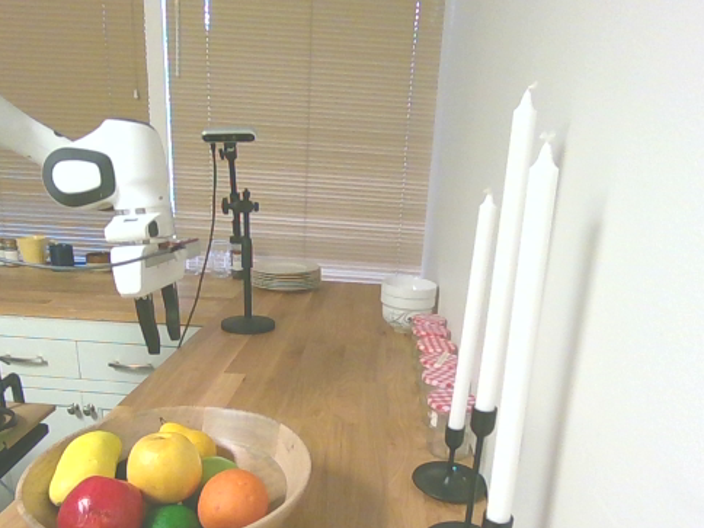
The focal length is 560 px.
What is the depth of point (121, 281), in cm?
80.9
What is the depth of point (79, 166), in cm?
80.6
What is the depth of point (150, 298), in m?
0.859
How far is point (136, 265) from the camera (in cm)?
80.4
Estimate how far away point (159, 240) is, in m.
0.872
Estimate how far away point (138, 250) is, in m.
0.803
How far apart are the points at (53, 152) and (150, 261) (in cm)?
20.1
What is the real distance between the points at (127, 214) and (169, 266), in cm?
11.2
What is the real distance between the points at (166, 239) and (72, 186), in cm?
14.8
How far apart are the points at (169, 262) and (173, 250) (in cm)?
3.7
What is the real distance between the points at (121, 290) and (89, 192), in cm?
15.0
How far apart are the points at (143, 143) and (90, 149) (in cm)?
7.4
